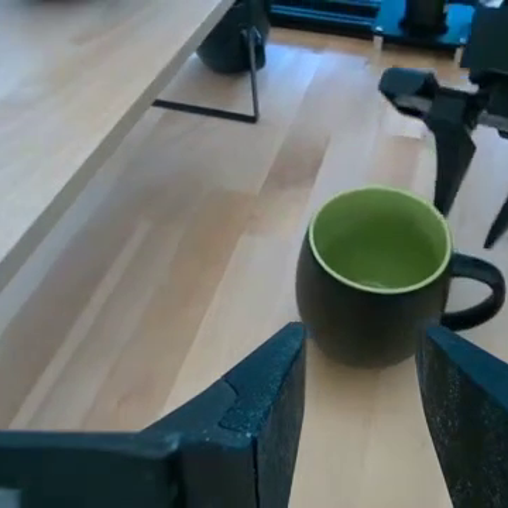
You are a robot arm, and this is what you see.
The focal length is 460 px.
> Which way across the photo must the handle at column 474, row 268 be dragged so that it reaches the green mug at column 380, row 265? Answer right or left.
Left
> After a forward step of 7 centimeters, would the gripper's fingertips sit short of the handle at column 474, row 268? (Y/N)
Y
